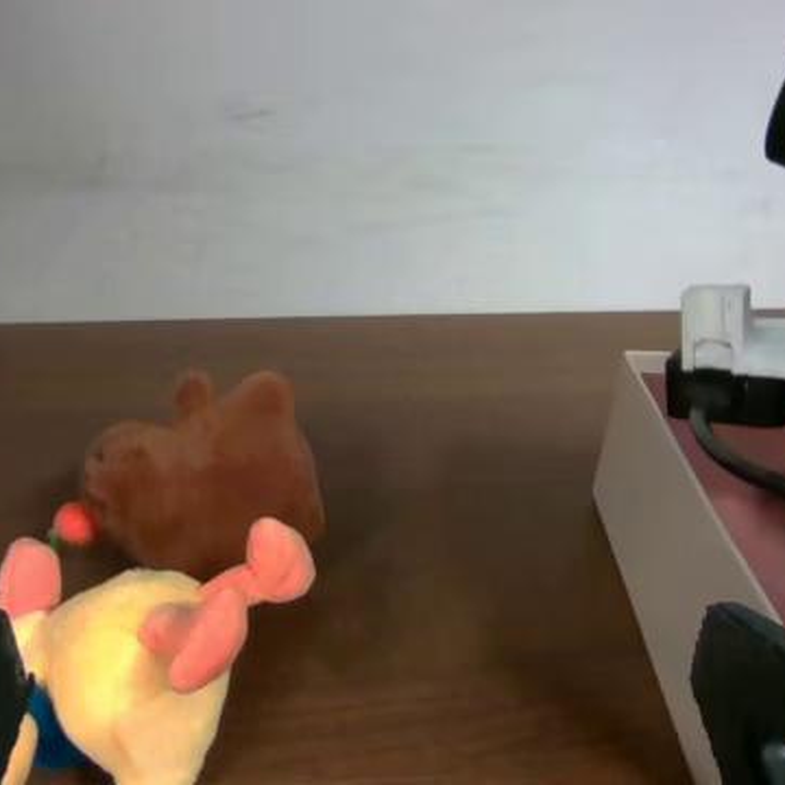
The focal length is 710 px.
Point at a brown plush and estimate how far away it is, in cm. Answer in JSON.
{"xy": [192, 478], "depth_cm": 32.3}
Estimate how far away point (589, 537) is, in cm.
38.0
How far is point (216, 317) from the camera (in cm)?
61.9
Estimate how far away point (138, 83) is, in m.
0.523
